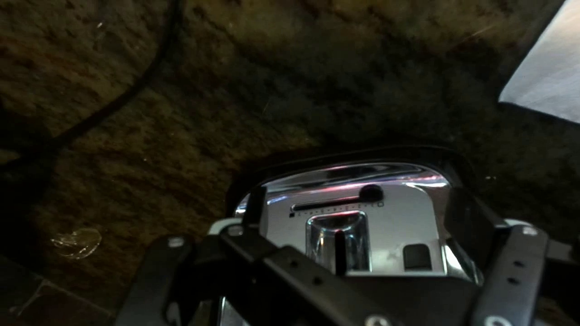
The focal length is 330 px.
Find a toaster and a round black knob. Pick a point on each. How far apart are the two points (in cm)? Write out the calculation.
Toaster: at (398, 213), depth ≈ 18.0 cm
Round black knob: at (371, 193), depth ≈ 19.2 cm
Gap across the image ≈ 1.5 cm
Depth gap = 19.2 − 18.0 = 1.2 cm
Total distance = √(gap across the image² + depth gap²) = √(1.5² + 1.2²) = 1.9 cm
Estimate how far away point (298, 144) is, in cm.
24.1
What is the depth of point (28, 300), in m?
0.387
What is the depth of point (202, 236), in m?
0.324
